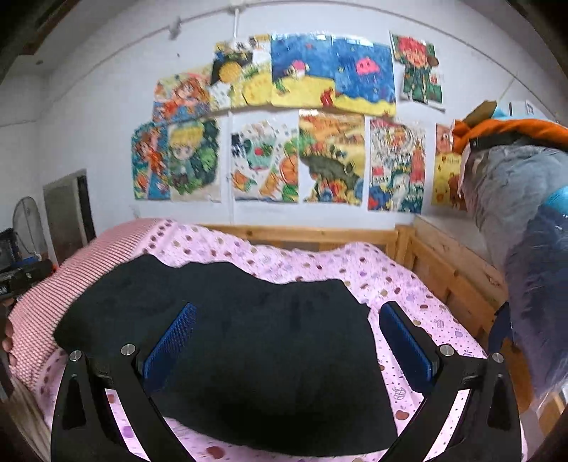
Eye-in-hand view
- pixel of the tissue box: not found
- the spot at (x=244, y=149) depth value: 80.1 cm
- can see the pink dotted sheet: yes
